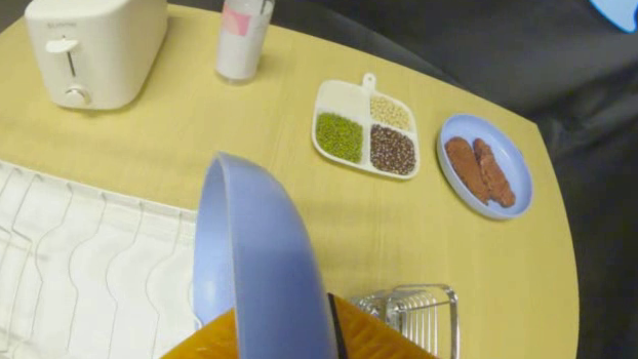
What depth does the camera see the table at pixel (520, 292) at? 42.1 centimeters
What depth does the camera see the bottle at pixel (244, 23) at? 35.9 centimeters
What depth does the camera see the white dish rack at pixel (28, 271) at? 22.7 centimeters
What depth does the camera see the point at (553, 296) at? 43.9 centimeters
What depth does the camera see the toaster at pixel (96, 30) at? 25.2 centimeters
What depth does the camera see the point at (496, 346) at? 36.3 centimeters
